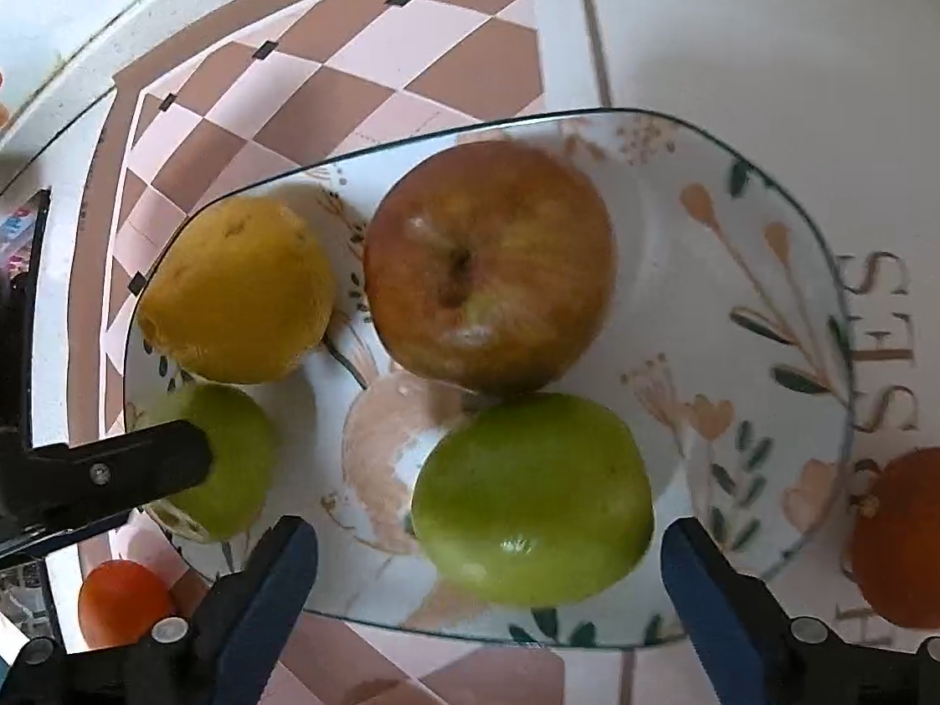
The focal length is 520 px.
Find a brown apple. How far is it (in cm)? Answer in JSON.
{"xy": [492, 245], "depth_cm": 10.9}
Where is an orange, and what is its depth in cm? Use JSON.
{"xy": [120, 600], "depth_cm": 19.2}
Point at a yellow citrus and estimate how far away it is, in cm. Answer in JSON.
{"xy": [237, 302], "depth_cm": 13.6}
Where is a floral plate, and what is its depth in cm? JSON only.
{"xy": [721, 351], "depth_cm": 14.4}
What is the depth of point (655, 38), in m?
0.160
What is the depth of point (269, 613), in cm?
8.5
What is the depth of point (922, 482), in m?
0.099
